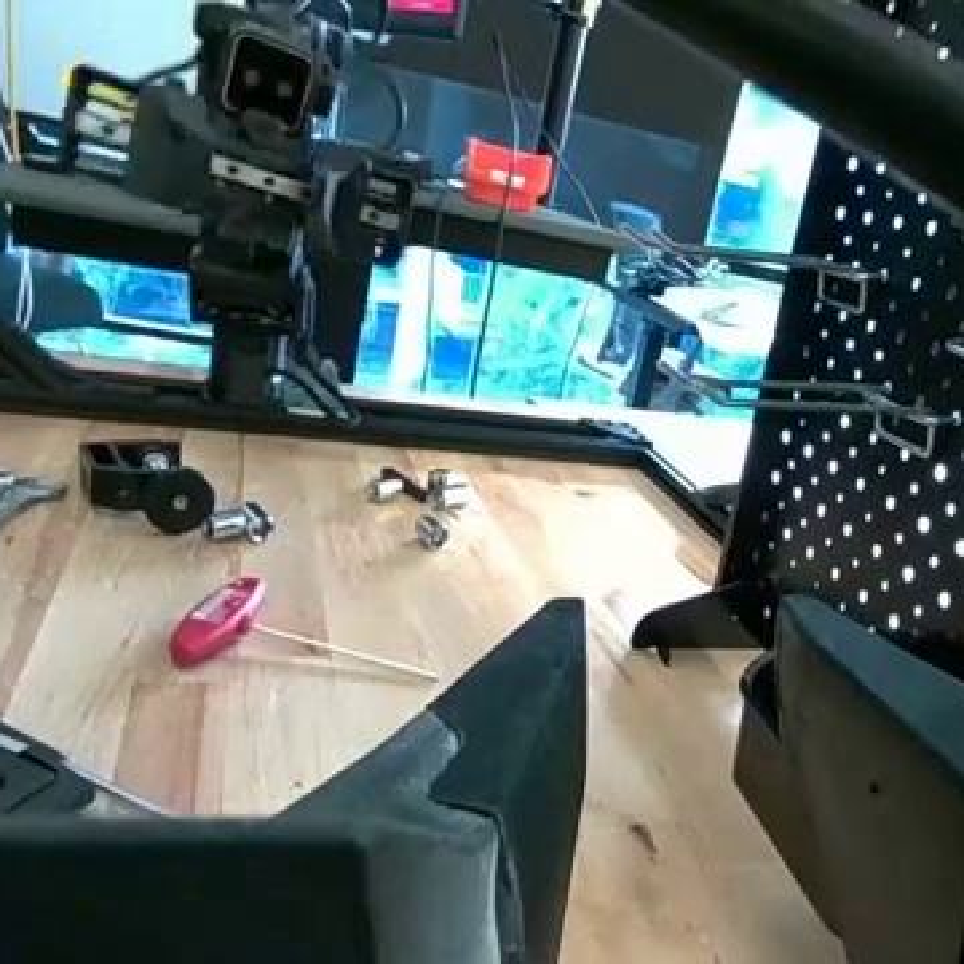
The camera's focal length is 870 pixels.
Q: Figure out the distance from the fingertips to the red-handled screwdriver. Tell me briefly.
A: The red-handled screwdriver sits 36.8 cm from the gripper's fingertips.
